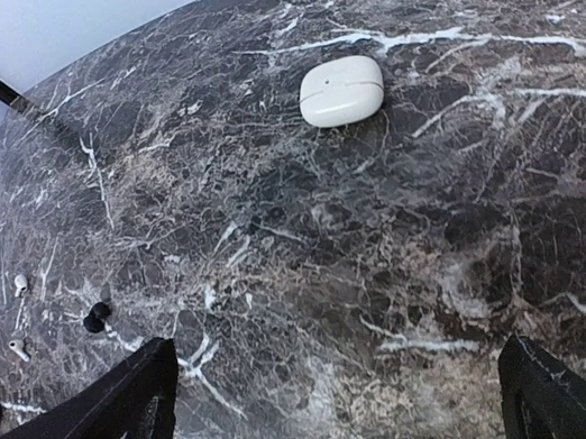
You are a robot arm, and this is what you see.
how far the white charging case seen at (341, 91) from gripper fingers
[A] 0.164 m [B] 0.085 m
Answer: [A] 0.164 m
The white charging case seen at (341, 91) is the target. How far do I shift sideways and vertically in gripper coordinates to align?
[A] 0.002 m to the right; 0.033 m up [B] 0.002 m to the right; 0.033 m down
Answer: [A] 0.002 m to the right; 0.033 m up
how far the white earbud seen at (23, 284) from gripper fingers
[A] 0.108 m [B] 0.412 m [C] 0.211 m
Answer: [B] 0.412 m
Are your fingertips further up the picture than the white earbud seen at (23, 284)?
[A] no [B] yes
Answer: [A] no
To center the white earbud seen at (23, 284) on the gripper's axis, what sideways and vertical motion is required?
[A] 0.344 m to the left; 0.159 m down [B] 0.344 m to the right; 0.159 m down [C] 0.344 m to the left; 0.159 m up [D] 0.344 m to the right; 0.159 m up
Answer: [A] 0.344 m to the left; 0.159 m down
